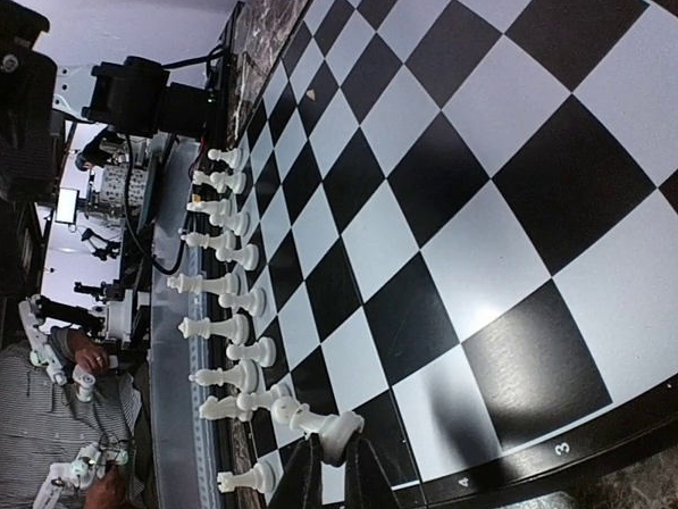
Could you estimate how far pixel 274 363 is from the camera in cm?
19.2

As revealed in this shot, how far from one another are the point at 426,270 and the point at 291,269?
87 millimetres

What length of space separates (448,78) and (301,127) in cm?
10.1

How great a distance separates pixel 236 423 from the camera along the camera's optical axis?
27.8cm

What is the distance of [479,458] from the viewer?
0.288 feet

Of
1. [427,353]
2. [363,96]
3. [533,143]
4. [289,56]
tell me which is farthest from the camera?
[289,56]

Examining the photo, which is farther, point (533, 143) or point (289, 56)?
point (289, 56)

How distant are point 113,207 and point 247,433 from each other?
3298 mm

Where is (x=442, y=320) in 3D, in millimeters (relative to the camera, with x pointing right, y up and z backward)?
(29, -19, -106)

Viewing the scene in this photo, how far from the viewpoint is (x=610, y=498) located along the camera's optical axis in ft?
0.223

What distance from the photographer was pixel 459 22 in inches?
4.28

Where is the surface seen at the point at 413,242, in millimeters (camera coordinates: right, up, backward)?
(23, 4, -120)

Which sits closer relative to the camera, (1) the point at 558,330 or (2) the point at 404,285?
(1) the point at 558,330

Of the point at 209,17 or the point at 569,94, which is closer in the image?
the point at 569,94

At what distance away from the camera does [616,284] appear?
66 millimetres

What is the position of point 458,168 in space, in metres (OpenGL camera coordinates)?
(0.034, 0.025, -0.107)

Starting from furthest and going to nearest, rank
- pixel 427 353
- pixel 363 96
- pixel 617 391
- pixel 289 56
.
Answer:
pixel 289 56, pixel 363 96, pixel 427 353, pixel 617 391

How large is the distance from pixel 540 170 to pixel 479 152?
0.067 ft

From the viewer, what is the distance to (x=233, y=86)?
0.406m

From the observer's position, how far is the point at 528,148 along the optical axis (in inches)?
3.44

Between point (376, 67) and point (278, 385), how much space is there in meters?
0.152

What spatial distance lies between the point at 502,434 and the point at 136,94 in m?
0.427

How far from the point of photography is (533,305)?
83 mm
